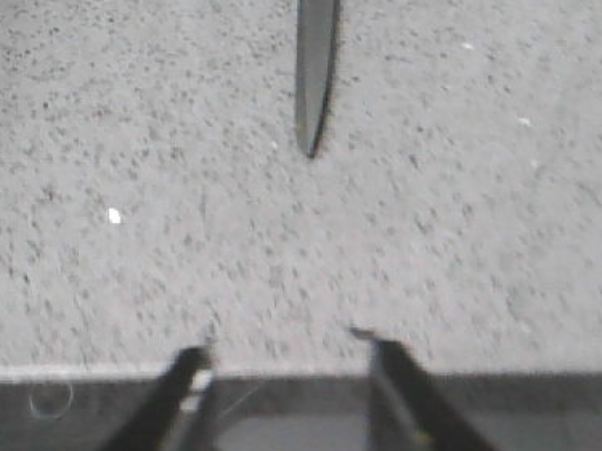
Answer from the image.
- what is distance of point column 219, row 156 to the camera
(in cm) A rough figure will do.
- I'd estimate 27 centimeters.
- Which one is closer to the lens, point column 414, row 387 or point column 175, row 137, in this image?
- Point column 414, row 387 is closer to the camera.
- What's the distance to point column 349, row 376 from the camera position? (in cm) A rough figure will do.
- 23 centimeters from the camera.
- From where this photo was taken, how far away is point column 353, row 175? (in cm) A rough figure will do.
- Looks like 27 centimeters.
- Point column 349, row 376 to point column 219, row 156, how far? (in cm) A rough figure will do.
- I'd say 9 centimeters.
- Q: distance between point column 158, row 0 and point column 414, row 387? (in cm) A rough figure will do.
- The distance is about 25 centimeters.
- Along the viewing direction, how far away is point column 158, row 0? (in cm) A rough figure will do.
- I'd estimate 31 centimeters.
- What distance is there between point column 353, row 175 and point column 175, row 137? (in cm) A rough figure will do.
- approx 6 centimeters
